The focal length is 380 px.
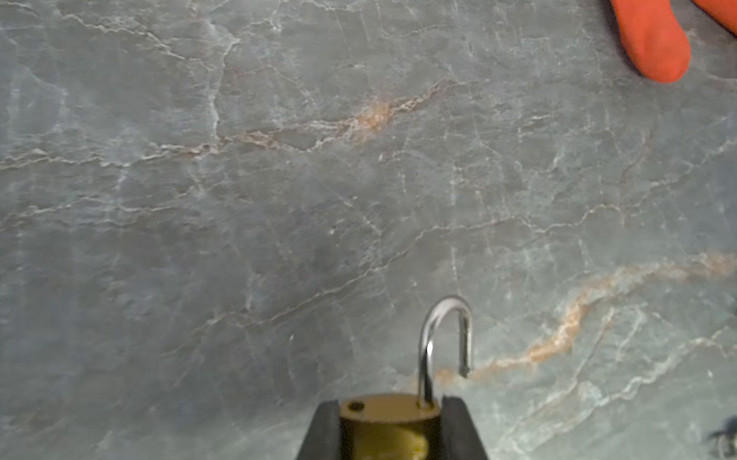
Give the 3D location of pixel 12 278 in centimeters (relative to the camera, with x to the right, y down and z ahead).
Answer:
(-12.3, 1.5, 13.7)

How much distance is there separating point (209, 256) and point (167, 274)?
0.051 feet

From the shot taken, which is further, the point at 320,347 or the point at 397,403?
the point at 320,347

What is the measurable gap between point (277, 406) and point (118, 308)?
65mm

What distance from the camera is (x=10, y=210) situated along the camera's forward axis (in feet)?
0.455

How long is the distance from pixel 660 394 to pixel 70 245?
23.6 centimetres

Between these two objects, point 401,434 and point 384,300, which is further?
point 384,300

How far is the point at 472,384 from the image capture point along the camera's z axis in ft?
0.490

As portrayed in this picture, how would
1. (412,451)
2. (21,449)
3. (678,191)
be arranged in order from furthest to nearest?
(678,191)
(21,449)
(412,451)

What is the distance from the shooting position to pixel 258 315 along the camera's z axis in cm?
14.4

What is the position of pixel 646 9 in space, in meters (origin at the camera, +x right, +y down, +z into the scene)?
(0.122, -0.090, 0.156)

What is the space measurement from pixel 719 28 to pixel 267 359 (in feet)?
0.826

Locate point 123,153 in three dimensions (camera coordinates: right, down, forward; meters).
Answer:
(-0.091, -0.027, 0.144)

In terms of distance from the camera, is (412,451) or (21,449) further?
(21,449)

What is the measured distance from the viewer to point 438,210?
0.504 ft

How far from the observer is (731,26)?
0.557ft

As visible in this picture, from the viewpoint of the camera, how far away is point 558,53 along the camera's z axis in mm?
165

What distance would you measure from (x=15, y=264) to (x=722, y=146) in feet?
0.967

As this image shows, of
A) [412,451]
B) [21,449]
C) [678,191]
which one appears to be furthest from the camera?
[678,191]

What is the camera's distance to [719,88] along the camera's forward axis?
172mm

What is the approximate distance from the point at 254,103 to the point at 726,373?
225 mm

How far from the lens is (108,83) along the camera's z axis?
5.72 inches

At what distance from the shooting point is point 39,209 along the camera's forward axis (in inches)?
5.49
